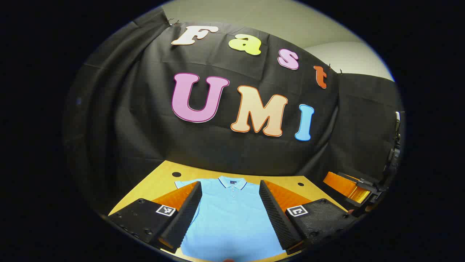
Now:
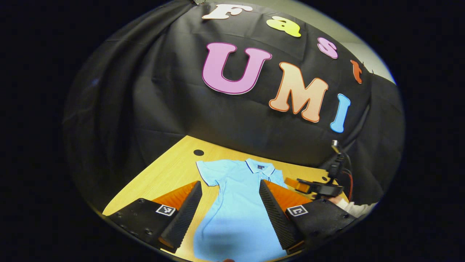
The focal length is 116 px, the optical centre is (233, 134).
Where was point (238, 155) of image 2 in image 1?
[211, 174]
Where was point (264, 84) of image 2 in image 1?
[225, 109]
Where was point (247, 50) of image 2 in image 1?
[207, 79]
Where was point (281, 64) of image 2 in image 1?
[239, 88]
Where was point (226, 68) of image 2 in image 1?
[191, 99]
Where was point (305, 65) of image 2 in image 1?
[263, 83]
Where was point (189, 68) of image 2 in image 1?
[160, 99]
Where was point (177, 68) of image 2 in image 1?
[150, 100]
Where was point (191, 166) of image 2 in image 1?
[171, 185]
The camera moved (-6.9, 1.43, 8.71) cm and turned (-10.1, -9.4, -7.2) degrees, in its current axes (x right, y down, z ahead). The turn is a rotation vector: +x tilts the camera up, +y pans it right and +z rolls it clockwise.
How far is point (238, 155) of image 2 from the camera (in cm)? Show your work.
Match in image 1: (211, 174)
Lens distortion: too large to triangulate
Depth by eye ≈ 61.0 cm
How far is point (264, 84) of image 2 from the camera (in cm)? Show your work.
Match in image 1: (225, 109)
Lens distortion: too large to triangulate
Depth by eye ≈ 50.7 cm
